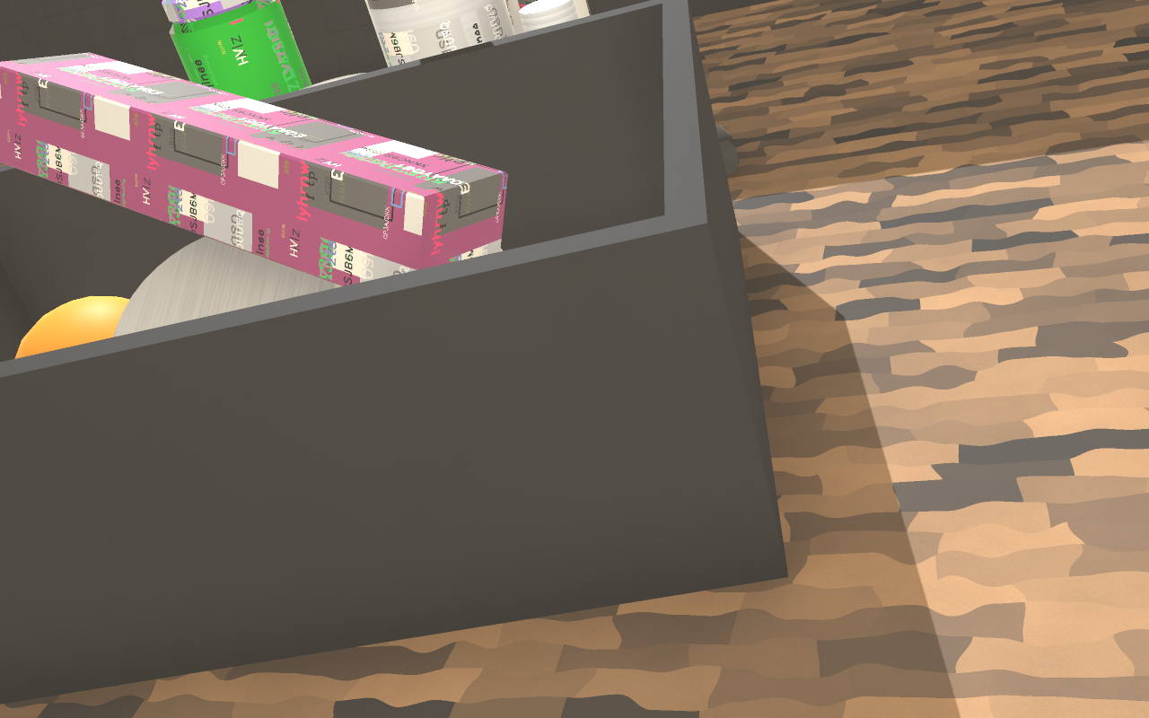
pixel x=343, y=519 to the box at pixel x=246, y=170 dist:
12.0 centimeters
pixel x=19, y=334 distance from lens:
60.9 centimeters
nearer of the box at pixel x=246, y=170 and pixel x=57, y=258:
The box at pixel x=246, y=170
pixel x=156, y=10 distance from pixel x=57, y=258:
59.3 centimeters
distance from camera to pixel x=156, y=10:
111.1 centimeters
